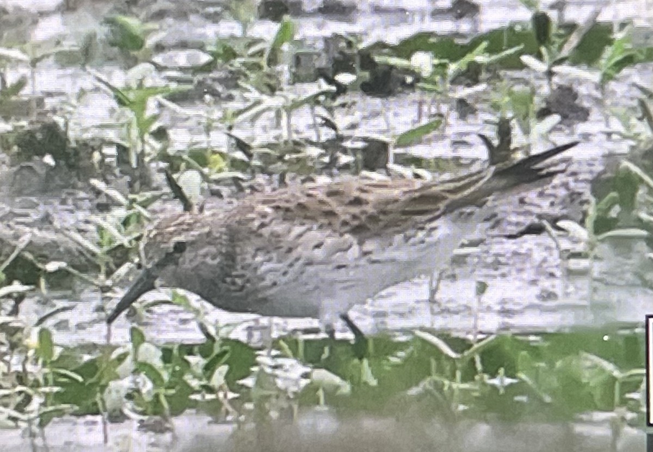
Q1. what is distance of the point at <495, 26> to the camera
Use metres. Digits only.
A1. 0.421

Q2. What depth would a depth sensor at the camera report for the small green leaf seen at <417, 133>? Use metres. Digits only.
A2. 0.422

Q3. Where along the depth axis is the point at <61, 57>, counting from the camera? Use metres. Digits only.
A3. 0.421

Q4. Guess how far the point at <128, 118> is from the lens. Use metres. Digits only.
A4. 0.423

